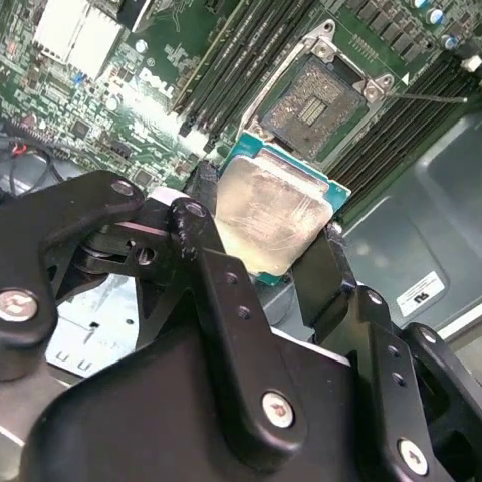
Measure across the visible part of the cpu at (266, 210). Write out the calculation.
Real size ≈ 4.2 cm
Edge pixels: (218, 182), (314, 239)
Size in pixels = √((314 - 218)² + (239 - 182)²) = 112 px
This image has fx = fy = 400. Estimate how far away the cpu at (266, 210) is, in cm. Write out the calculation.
Distance = focal length × real size / size in pixels = 400 × 4.2 / 112 = 15.0 cm
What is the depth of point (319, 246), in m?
0.146
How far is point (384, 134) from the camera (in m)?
0.295
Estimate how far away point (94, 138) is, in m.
0.303
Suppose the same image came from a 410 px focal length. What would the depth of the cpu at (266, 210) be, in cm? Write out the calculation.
Distance = focal length × real size / size in pixels = 410 × 4.2 / 112 = 15.4 cm
